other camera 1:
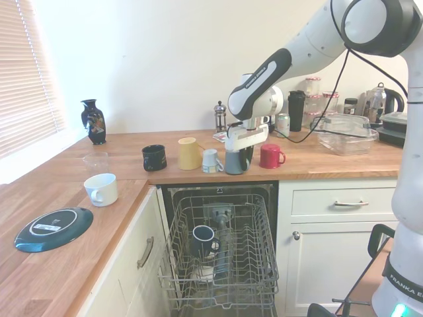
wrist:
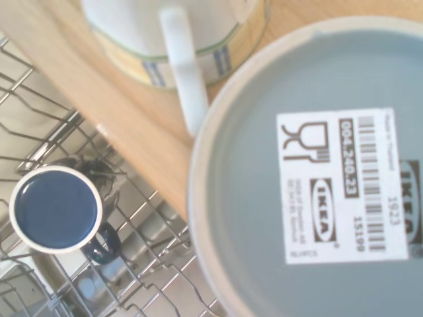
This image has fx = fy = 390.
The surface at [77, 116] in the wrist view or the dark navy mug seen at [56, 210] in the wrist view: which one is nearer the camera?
The dark navy mug seen at [56, 210] in the wrist view

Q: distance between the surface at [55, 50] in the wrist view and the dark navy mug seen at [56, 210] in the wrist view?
229 mm

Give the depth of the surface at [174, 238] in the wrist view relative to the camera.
449 mm

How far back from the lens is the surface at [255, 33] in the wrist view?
168 mm

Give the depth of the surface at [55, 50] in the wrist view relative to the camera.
184 mm

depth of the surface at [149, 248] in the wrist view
445 mm

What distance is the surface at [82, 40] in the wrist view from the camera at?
184 mm

